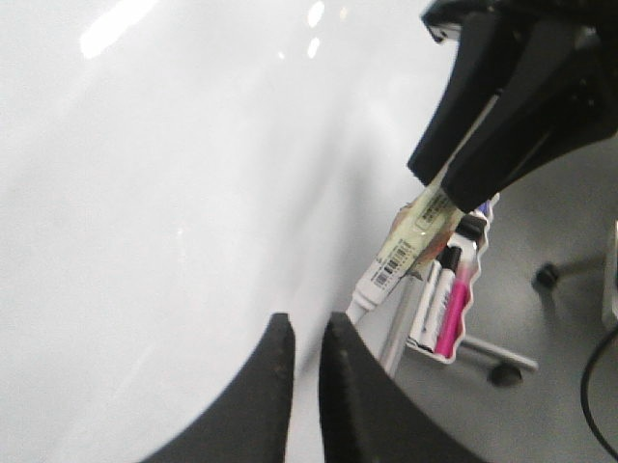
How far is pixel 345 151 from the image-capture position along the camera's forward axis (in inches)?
12.22

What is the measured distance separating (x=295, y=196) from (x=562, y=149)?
0.136 metres

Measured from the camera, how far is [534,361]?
3.762 feet

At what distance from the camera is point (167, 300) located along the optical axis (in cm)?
20.8

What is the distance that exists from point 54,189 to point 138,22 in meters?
0.084

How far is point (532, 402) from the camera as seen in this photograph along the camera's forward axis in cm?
110.3

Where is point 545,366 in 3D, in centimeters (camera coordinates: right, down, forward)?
(56.6, 37.0, 115.7)

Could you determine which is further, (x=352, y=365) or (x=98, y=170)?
(x=98, y=170)

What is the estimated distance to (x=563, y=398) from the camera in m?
1.112

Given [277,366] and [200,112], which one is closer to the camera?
[277,366]

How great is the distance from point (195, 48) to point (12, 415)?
0.559ft

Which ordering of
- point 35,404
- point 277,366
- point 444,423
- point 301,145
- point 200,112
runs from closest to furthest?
point 277,366
point 35,404
point 200,112
point 301,145
point 444,423

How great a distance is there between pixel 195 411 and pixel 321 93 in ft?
0.633

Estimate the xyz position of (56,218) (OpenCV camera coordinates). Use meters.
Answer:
(-0.095, 0.002, 0.180)

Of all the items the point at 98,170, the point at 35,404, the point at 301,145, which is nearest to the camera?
the point at 35,404

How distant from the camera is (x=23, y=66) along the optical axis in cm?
17.6

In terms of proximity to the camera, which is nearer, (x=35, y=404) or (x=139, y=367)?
(x=35, y=404)

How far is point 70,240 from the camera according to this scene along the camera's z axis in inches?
7.18

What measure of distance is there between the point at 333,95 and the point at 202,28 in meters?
0.099

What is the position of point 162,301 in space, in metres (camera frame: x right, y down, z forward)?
(-0.063, 0.038, 0.206)

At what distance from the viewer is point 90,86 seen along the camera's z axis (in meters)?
0.194

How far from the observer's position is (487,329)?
3.948 ft

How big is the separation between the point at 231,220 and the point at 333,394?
152 mm
